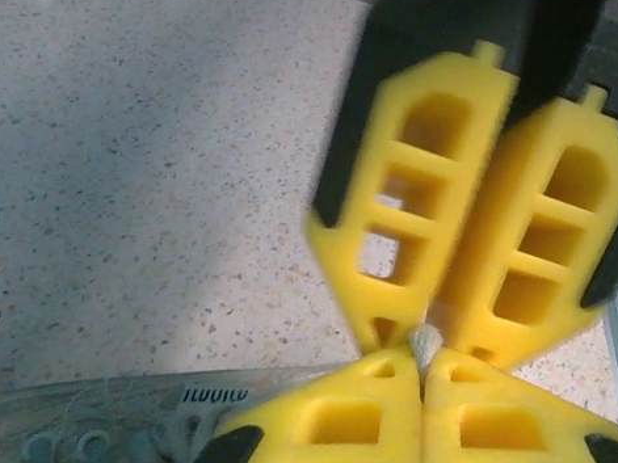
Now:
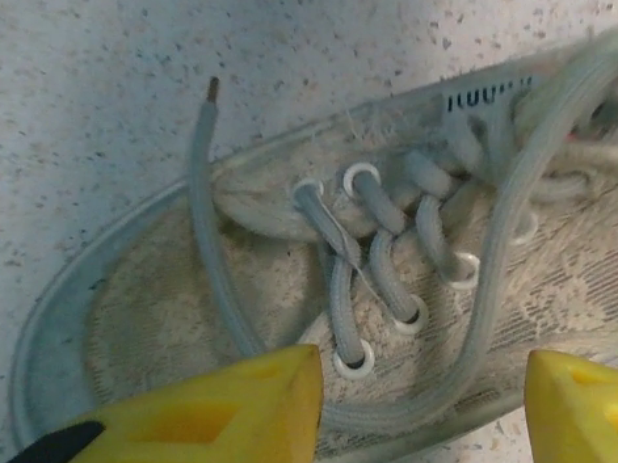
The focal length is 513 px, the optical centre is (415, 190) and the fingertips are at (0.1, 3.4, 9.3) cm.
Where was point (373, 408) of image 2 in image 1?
out of view
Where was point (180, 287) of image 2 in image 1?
out of view
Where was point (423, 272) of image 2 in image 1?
out of view
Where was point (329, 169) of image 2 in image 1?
[69, 428]
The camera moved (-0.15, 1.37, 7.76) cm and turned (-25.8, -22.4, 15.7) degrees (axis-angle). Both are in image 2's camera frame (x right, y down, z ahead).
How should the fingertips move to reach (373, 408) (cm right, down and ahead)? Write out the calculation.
Same point in image 1: out of view, so can't triangulate
Estimated depth ≈ 11.0 cm
Right of the camera = (x - centre x) * depth / focal length = (373 - 415) * 11.0 / 513 = -0.9 cm
Down from the camera = (y - centre y) * depth / focal length = (408 - 190) * 11.0 / 513 = 4.7 cm
From the fingertips = (right, down, depth) - fingertips = (-0.9, 4.7, 11.0) - (0.1, 3.4, 9.3) = (-1.0, 1.3, 1.7) cm
Would the fingertips close on that exact spot? no
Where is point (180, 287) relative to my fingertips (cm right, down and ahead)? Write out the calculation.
Same point in image 1: out of view, so can't triangulate
Estimated depth ≈ 12.5 cm
Right of the camera = (x - centre x) * depth / focal length = (180 - 415) * 12.5 / 513 = -5.7 cm
Down from the camera = (y - centre y) * depth / focal length = (287 - 190) * 12.5 / 513 = 2.4 cm
From the fingertips = (right, down, depth) - fingertips = (-5.7, 2.4, 12.5) - (0.1, 3.4, 9.3) = (-5.8, -1.0, 3.2) cm
Would the fingertips close on that exact spot? no
